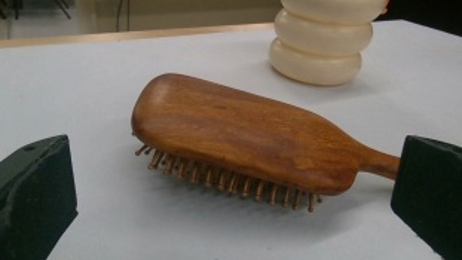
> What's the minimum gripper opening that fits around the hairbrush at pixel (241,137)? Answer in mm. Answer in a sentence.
The width of the hairbrush at pixel (241,137) is 59 millimetres.
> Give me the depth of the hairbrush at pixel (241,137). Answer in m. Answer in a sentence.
The camera is separated from the hairbrush at pixel (241,137) by 0.173 metres.
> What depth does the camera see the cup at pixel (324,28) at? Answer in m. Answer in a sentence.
The depth of the cup at pixel (324,28) is 0.316 metres.
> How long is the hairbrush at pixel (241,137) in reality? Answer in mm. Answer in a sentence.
Measured end to end, the hairbrush at pixel (241,137) is approximately 127 millimetres.
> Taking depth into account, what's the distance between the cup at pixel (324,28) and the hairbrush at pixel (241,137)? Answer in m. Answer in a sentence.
distance from the cup at pixel (324,28) to the hairbrush at pixel (241,137) is roughly 0.206 metres
